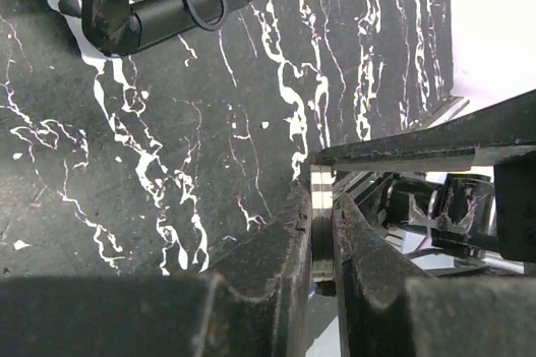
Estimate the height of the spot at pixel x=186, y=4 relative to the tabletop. 2.7cm
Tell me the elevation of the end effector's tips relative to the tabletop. 14.8cm
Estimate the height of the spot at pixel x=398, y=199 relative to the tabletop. 2.6cm
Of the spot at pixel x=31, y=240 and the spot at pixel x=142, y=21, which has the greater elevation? the spot at pixel x=142, y=21
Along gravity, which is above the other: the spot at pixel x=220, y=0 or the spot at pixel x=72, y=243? the spot at pixel x=220, y=0
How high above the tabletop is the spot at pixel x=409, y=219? 4.0cm
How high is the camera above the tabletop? 23.1cm
